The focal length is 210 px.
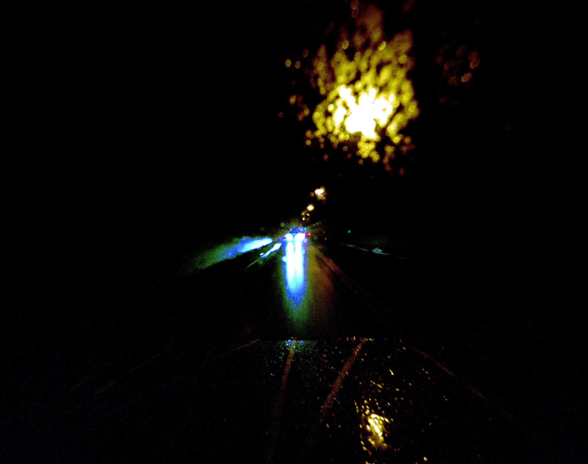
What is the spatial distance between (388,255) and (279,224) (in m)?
31.8

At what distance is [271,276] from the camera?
25.9ft

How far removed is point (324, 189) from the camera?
16593 millimetres

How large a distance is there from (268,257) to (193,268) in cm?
731

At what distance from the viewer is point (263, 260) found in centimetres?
1237

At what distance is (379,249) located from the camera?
15.4 metres

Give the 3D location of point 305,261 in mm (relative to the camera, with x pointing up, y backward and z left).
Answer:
(-1516, -11483, -567)

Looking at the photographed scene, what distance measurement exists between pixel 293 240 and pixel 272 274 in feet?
86.2

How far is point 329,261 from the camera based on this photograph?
437 inches

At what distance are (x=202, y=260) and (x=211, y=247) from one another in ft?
3.60

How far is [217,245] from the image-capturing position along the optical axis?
9.48 meters

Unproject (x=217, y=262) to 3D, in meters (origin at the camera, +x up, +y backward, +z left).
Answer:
(-1.23, -9.13, 3.41)

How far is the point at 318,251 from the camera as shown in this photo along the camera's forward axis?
1681 centimetres

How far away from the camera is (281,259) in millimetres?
12675

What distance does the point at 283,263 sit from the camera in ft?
36.4

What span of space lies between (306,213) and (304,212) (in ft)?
6.84

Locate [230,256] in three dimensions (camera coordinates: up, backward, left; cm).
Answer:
(-118, -1094, 340)
